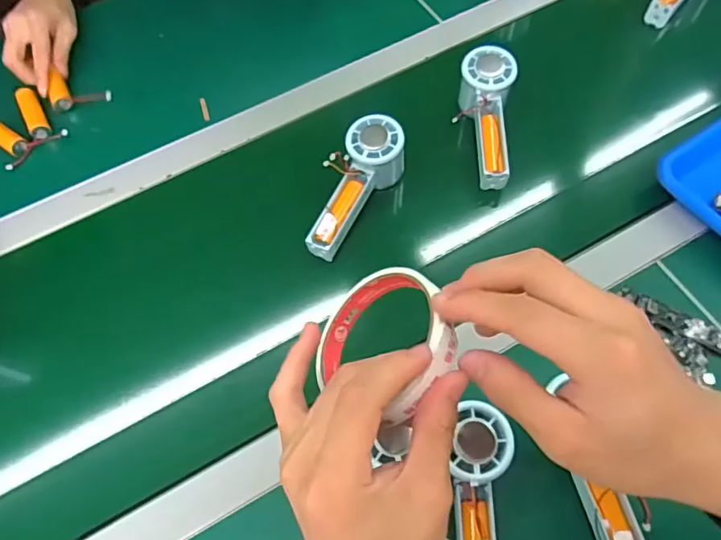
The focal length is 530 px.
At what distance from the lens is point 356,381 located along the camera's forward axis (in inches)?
9.27

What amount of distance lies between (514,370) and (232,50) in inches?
23.68

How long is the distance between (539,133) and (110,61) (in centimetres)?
68.8

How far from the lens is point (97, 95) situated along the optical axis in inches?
25.05

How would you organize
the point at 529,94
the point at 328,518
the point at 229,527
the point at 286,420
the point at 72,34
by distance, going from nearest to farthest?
1. the point at 328,518
2. the point at 286,420
3. the point at 229,527
4. the point at 72,34
5. the point at 529,94

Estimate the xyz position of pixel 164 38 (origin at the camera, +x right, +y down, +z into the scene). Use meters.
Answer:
(-0.253, -0.300, 0.684)

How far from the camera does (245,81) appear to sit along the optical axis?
681mm

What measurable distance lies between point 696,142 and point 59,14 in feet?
2.378

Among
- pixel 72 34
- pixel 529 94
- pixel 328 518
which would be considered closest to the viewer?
pixel 328 518

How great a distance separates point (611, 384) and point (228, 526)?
0.345 meters

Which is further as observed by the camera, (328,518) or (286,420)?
(286,420)

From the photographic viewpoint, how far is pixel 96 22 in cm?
68.3

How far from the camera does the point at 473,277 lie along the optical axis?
0.270 metres

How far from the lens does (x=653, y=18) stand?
647 millimetres

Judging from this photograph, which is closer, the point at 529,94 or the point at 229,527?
the point at 229,527

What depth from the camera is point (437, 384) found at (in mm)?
258

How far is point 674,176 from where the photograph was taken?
1.710 ft

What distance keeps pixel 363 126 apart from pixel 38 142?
0.381 m

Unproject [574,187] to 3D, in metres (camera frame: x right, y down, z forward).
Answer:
(0.429, -0.165, 1.059)

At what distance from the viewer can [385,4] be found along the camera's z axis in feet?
2.262

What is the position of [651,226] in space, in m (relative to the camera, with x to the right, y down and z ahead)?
(0.300, -0.045, 0.545)

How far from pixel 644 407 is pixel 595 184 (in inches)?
35.47
